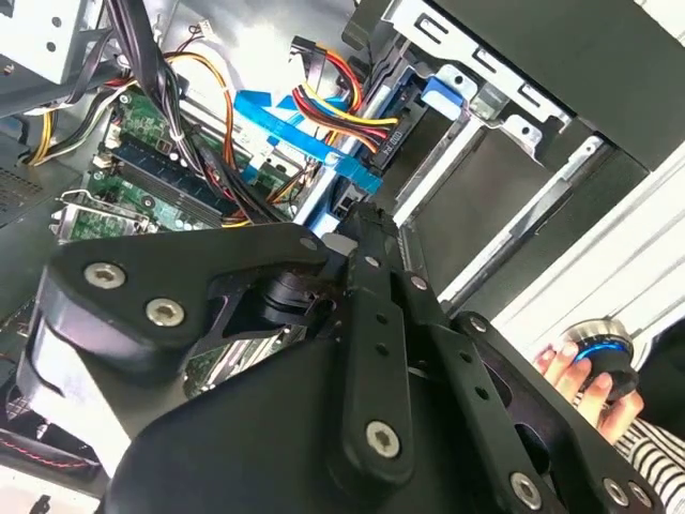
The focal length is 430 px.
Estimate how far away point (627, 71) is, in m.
0.149
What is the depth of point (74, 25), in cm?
16.1
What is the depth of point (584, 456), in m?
0.083
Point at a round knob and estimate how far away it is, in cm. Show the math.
Pixel: (603, 354)
Edge pixels: (588, 319), (622, 395)
Size in the image = √((622 - 588)² + (395 - 319)²) = 83 px
Actual size ≈ 7.6 cm
Distance = focal length × actual size / size in the image = 430 × 7.6 / 83 = 39.4 cm
